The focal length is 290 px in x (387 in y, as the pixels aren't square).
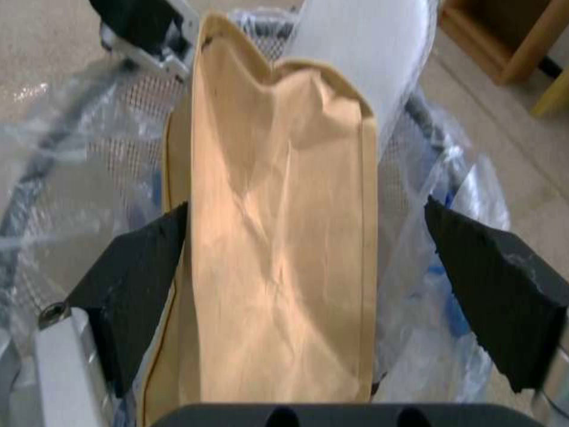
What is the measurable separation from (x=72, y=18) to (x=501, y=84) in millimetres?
1594

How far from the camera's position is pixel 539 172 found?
3.288ft

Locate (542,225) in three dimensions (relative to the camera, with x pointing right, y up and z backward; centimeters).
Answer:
(77.4, -2.7, -85.9)

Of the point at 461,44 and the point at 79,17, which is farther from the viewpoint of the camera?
the point at 461,44

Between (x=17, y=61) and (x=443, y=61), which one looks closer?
(x=17, y=61)

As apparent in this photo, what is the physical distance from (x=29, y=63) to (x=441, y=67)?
137.5 cm

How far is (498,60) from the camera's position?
1.254 metres

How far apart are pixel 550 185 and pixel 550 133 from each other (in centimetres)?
30.9

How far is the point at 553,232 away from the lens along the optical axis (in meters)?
0.855

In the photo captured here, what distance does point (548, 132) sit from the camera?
45.87 inches

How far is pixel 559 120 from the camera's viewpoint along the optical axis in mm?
1245

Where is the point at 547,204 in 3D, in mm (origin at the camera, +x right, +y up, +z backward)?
(842, 21, -917)

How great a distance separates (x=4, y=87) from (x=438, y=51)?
4.806 ft

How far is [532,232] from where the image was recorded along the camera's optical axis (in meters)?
0.832

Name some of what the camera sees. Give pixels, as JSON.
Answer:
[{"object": "flat brown paper bag", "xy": [280, 238]}, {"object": "white slipper", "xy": [370, 53]}]

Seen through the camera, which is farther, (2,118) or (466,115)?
(466,115)

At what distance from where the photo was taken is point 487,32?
4.387 ft

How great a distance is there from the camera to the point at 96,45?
741 mm
